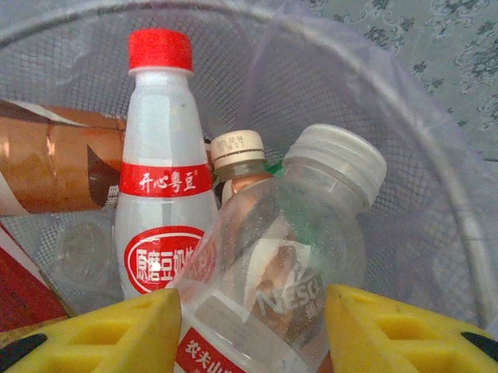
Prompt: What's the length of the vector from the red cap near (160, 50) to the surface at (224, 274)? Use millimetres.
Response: 100 millimetres

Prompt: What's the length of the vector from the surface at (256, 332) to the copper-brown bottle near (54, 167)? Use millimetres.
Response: 114 millimetres

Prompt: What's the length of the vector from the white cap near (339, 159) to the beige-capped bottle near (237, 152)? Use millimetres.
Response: 57 millimetres

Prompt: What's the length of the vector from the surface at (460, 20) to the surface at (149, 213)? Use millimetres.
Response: 272 millimetres

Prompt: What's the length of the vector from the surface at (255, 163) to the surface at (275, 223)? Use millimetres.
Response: 51 millimetres

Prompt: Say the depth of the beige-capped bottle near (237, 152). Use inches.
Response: 6.5 inches

